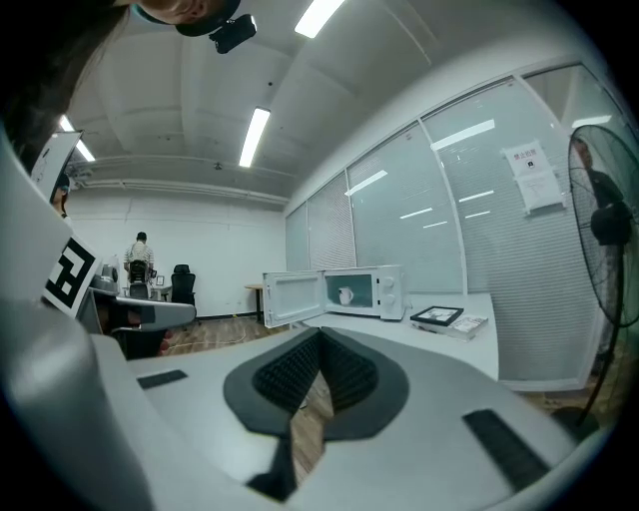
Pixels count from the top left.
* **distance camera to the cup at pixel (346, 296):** 83 cm
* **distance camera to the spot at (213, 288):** 275 cm
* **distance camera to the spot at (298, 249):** 310 cm
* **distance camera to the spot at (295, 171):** 333 cm
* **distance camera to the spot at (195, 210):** 278 cm
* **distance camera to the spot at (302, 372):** 8 cm
